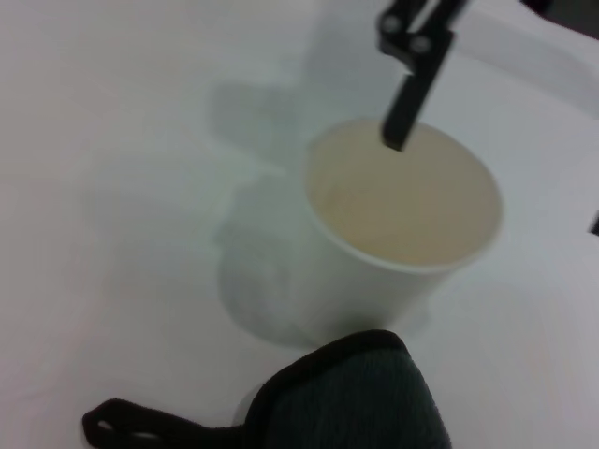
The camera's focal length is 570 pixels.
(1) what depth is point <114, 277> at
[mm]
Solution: It's roughly 246 millimeters from the lens.
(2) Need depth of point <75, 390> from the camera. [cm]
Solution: The camera is 21.5 centimeters from point <75, 390>.
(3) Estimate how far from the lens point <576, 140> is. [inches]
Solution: About 14.3 inches from the camera.
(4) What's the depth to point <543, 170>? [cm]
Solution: 34.0 centimeters.
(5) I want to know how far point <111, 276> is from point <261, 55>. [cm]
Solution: My estimate is 18.1 centimeters.
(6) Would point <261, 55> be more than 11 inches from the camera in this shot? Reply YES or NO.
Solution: YES.
